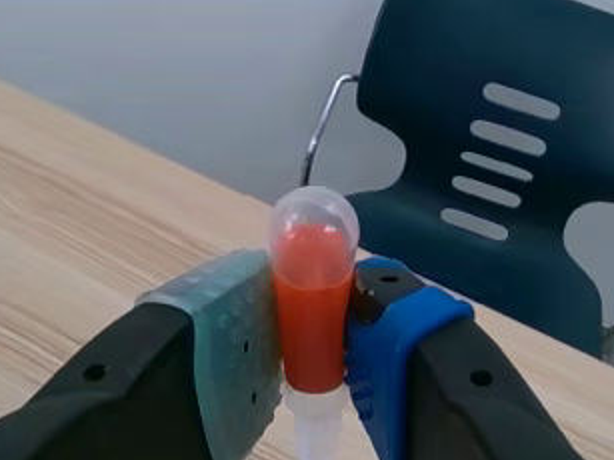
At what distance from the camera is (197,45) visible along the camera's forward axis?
3.997 ft

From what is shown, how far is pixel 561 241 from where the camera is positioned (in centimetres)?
116.7

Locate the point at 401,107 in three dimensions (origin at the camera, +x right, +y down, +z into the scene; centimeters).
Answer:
(13.4, -17.3, 110.8)

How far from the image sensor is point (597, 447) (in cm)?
44.0

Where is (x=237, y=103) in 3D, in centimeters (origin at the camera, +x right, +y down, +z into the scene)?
(-10.9, -20.2, 128.0)

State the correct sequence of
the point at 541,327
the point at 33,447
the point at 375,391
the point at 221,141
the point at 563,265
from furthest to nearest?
the point at 221,141 > the point at 563,265 > the point at 541,327 > the point at 375,391 > the point at 33,447

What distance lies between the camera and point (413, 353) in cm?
9.2

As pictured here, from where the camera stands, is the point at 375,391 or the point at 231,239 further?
the point at 231,239

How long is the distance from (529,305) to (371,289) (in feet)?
3.373

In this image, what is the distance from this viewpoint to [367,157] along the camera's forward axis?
52.06 inches

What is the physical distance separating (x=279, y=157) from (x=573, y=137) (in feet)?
1.649

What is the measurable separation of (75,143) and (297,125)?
725mm

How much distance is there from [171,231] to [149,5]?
730 mm

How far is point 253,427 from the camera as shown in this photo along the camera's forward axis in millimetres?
110

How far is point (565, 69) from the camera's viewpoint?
3.372 ft

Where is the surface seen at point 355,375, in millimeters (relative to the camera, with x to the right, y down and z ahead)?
(7, 20, 109)

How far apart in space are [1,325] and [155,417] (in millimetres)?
380

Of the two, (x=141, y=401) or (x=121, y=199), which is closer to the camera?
(x=141, y=401)

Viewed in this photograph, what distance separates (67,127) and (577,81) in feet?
2.246

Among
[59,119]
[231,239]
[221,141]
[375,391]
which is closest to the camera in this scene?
[375,391]

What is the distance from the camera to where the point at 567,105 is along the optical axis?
3.404 ft

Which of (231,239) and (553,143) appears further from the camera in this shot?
(553,143)

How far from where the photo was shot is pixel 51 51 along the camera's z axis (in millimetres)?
1203
